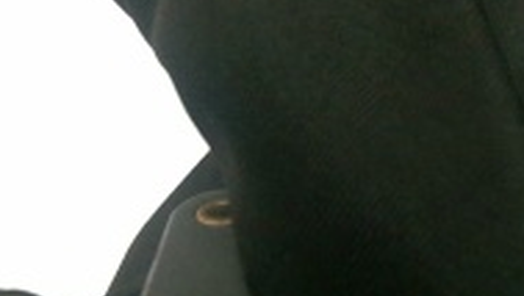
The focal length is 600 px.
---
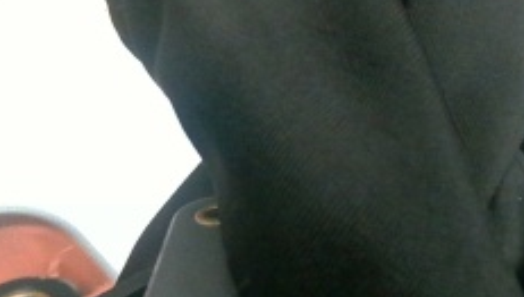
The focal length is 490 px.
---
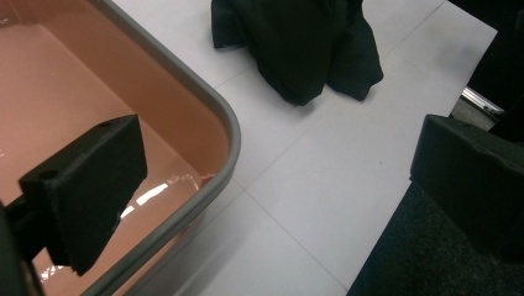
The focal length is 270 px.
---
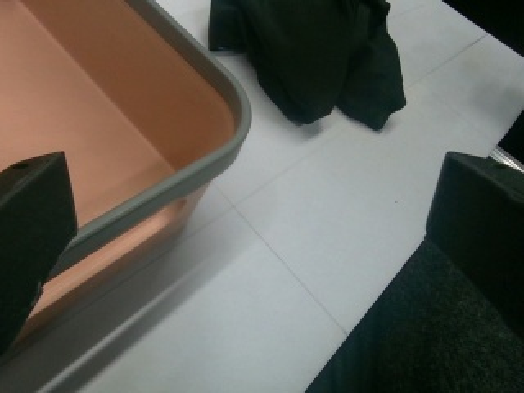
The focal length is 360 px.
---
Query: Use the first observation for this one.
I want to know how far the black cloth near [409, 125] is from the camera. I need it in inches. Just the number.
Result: 2.3
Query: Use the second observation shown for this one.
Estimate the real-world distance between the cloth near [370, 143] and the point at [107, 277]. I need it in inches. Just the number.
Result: 10.0
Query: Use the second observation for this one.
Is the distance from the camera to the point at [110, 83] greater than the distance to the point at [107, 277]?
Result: yep
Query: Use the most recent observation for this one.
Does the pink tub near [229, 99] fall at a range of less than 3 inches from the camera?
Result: nope
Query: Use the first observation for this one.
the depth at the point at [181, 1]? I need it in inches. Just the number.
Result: 2.7
